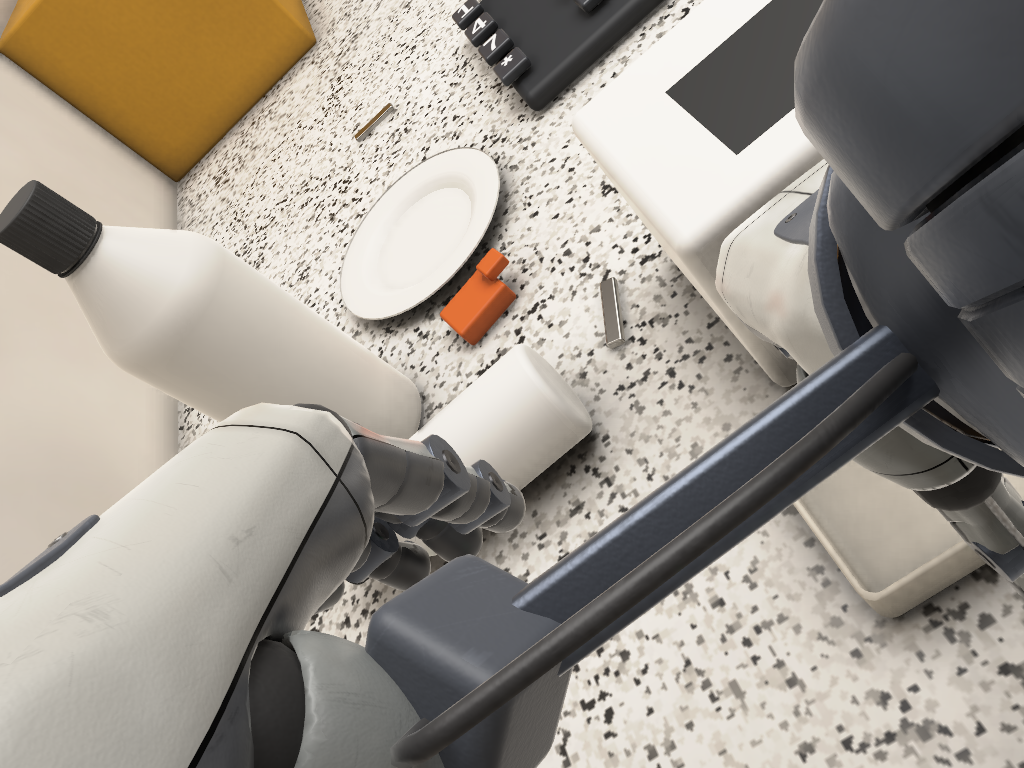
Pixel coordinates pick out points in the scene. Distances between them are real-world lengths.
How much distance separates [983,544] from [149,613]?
207 millimetres

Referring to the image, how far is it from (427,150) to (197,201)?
0.48 m

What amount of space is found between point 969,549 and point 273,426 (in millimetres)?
288

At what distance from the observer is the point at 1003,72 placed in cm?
4.7

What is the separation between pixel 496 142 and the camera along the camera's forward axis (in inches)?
27.93

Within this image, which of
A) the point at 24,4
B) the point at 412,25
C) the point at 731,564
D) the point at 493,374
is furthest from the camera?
the point at 24,4

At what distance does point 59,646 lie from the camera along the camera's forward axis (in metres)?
0.07

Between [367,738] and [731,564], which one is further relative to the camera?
[731,564]

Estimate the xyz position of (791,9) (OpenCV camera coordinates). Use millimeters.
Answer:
(127, -170, 361)

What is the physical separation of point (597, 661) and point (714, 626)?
0.214 feet

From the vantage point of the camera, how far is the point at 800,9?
35.8 cm

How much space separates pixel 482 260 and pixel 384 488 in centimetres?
44.5

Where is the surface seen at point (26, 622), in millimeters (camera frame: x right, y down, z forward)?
(-48, 23, 78)

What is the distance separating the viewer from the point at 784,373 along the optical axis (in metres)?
0.40

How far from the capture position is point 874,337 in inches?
4.18

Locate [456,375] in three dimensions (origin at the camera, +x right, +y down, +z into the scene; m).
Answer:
(-0.041, -0.006, 0.586)

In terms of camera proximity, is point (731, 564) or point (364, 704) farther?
point (731, 564)

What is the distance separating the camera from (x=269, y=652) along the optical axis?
0.312 feet

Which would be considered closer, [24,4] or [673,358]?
[673,358]

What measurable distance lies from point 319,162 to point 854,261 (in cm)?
88.8

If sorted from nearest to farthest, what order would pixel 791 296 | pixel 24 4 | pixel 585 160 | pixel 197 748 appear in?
pixel 197 748, pixel 791 296, pixel 585 160, pixel 24 4

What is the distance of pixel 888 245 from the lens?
0.321ft

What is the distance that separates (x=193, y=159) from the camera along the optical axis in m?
1.17
